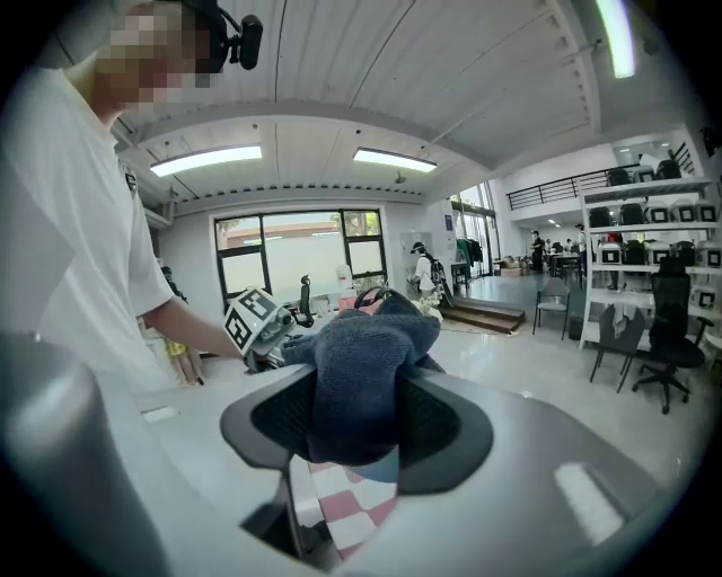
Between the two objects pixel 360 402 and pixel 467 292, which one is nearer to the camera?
pixel 360 402

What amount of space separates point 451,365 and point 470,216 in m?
4.727

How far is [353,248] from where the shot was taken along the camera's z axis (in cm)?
371.2

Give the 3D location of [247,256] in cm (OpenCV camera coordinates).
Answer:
(-211.9, -51.6, 296.5)

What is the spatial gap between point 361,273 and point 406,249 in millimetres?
1106

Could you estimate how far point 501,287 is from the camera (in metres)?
3.475

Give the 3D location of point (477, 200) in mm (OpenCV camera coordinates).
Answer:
(3986, -2745, 4628)

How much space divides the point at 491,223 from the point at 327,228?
5.482 meters

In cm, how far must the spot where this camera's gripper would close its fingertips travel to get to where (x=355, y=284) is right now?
365.1

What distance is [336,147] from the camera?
6.495 feet

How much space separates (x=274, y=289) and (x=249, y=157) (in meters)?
2.387

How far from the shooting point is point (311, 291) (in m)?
3.452

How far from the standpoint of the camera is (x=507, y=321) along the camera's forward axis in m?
2.153

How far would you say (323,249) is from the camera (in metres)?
3.492

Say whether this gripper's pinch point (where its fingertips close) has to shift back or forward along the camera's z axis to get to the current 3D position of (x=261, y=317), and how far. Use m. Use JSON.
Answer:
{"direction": "forward", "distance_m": 0.133}

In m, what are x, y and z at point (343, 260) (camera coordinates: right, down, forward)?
(-0.292, -0.477, 3.649)

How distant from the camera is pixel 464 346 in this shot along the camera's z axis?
6.982 ft

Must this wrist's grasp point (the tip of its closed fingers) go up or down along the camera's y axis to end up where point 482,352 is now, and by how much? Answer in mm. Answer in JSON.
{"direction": "down", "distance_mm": 858}

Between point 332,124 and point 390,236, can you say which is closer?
point 332,124

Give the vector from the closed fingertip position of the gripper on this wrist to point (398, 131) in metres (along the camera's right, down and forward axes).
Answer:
(0.483, -1.784, 1.430)

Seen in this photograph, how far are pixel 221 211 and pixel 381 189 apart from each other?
3.320 m

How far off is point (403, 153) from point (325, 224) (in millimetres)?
2016

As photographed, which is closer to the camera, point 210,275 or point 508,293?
point 210,275

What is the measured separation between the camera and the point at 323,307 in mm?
3471

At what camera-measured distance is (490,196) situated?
481.5 centimetres

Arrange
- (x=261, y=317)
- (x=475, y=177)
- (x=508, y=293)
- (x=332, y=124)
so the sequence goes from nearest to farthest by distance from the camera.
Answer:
(x=261, y=317) < (x=332, y=124) < (x=475, y=177) < (x=508, y=293)

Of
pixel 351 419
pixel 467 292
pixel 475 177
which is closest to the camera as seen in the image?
pixel 351 419
